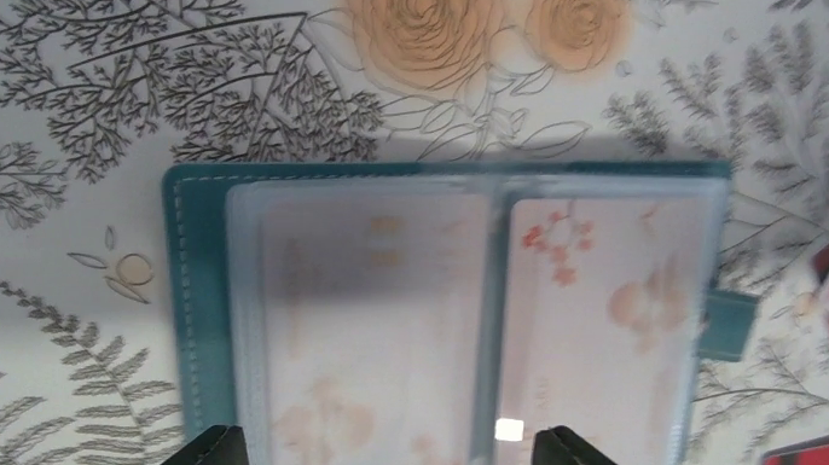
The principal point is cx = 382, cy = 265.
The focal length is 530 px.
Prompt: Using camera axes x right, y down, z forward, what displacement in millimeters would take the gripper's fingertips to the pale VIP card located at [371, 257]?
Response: (-5, -36, 37)

